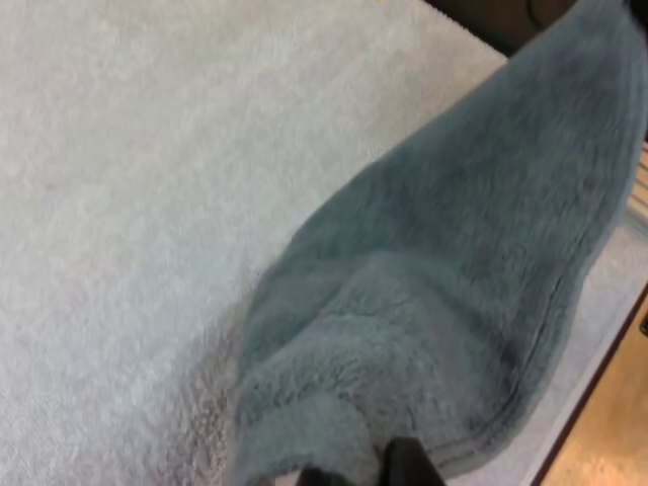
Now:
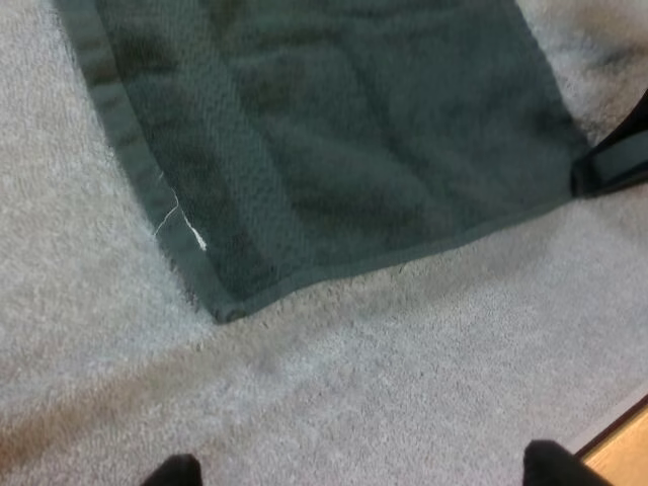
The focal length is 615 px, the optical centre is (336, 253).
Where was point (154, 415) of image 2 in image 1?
out of view
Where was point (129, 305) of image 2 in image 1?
out of view
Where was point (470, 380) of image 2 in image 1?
out of view
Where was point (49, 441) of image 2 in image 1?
out of view
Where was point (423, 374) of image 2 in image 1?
out of view
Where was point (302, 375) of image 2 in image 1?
out of view
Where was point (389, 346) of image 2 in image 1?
out of view
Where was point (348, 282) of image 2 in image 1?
out of view
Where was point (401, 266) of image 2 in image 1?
out of view
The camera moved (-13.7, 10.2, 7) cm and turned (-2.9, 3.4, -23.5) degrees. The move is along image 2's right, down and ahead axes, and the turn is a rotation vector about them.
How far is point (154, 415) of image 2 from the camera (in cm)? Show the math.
Same point in image 1: out of view, so can't triangulate
Depth: about 27.0 cm
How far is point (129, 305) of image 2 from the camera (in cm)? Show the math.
Same point in image 1: out of view, so can't triangulate
Depth: about 27.8 cm
